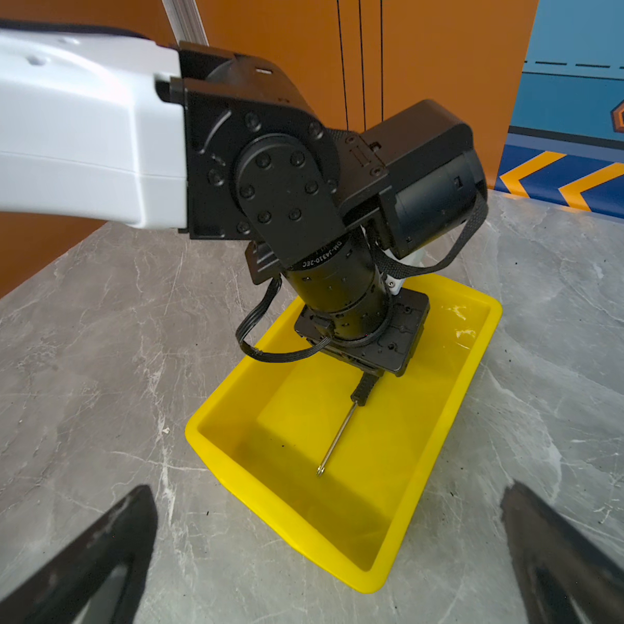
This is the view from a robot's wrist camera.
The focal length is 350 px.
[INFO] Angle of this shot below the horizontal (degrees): 49
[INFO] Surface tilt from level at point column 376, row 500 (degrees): 1
